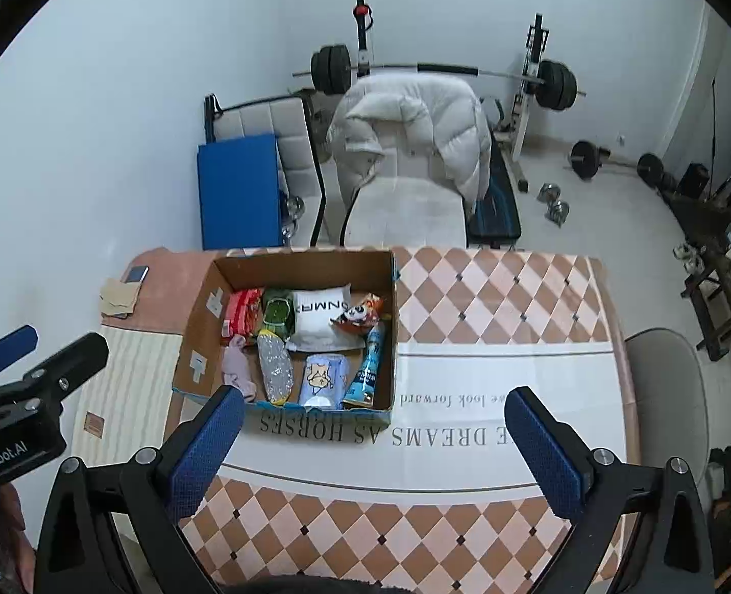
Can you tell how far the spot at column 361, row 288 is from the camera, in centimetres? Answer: Looks like 57.5 cm.
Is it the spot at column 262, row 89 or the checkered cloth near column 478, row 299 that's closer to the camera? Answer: The closer one is the checkered cloth near column 478, row 299.
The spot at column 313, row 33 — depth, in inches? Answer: Roughly 56.1 in from the viewpoint.
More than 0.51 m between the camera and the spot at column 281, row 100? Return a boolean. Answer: True
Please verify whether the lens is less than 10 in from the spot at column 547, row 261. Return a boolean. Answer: False
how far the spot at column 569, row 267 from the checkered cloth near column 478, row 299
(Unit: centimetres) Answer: I get 24.1 cm.
